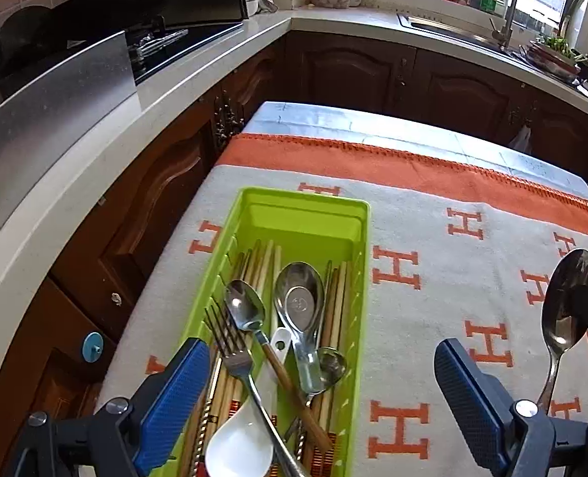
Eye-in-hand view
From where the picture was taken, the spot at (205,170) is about twenty-one inches away.
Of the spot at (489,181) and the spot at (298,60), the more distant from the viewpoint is the spot at (298,60).
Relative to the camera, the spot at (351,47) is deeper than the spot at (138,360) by twenty inches.
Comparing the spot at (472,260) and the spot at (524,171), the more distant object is the spot at (524,171).
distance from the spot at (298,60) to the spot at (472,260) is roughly thirty inches
